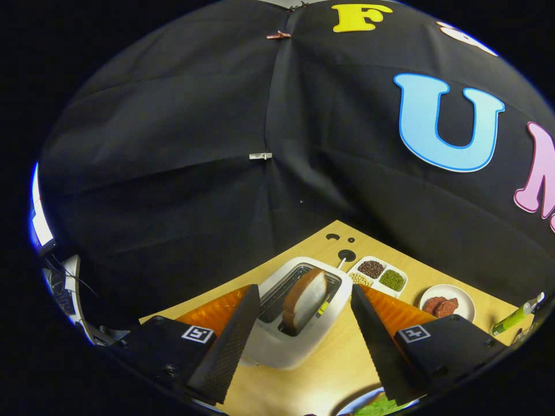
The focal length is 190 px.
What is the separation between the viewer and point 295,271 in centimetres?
28.5

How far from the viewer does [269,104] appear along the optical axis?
0.687 metres

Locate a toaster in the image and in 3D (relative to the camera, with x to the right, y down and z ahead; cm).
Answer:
(304,341), at (2.4, 17.9, 16.8)

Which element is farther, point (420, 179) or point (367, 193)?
point (367, 193)

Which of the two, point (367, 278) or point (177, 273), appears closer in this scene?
point (367, 278)

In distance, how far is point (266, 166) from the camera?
2.649 ft

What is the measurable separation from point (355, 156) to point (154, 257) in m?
0.871

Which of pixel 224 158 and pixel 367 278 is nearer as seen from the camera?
pixel 367 278

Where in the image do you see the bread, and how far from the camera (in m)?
[304, 299], 0.187 m

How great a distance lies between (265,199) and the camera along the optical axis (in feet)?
2.811

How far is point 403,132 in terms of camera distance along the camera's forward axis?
41.1 centimetres

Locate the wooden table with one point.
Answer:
(333, 358)

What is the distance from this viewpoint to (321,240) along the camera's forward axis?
0.573m

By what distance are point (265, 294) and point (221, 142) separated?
61.9cm

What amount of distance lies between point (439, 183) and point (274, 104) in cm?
69.3

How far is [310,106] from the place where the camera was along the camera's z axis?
62.9cm

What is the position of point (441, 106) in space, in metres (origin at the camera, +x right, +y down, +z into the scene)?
(0.408, -0.324, 0.280)

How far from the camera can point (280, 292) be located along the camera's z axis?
248mm

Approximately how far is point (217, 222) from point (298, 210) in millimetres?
366

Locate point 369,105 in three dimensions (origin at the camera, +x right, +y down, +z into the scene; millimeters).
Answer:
(265, -374, 456)
